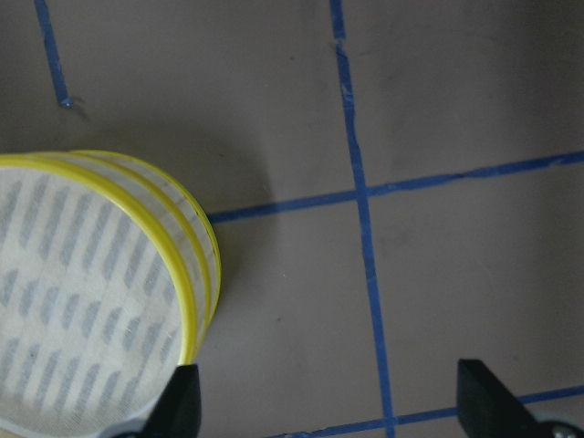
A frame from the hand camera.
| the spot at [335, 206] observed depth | 38.8 centimeters |
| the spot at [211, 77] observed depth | 36.6 centimeters |
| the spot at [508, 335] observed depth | 41.6 centimeters |
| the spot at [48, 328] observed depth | 31.4 centimeters |
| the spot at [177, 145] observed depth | 37.6 centimeters |
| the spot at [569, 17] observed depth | 35.8 centimeters |
